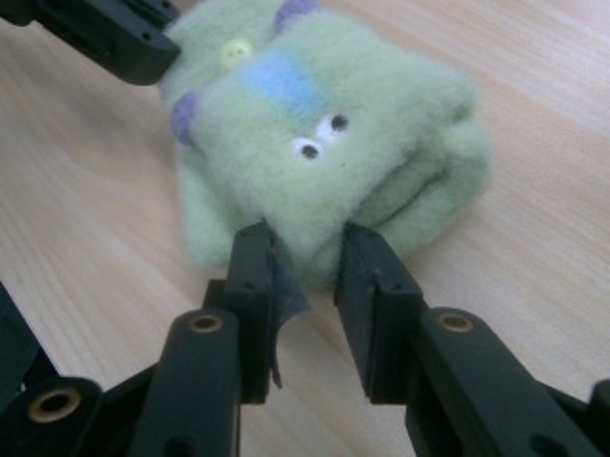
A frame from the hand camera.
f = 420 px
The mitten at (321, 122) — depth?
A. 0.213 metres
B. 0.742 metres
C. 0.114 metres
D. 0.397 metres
C
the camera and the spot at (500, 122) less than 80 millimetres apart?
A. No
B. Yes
A
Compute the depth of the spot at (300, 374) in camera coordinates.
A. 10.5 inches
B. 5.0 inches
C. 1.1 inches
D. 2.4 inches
B
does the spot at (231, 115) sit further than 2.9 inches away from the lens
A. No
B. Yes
B
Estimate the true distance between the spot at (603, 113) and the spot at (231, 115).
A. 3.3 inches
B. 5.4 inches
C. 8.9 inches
B
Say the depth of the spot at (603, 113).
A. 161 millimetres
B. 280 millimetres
A
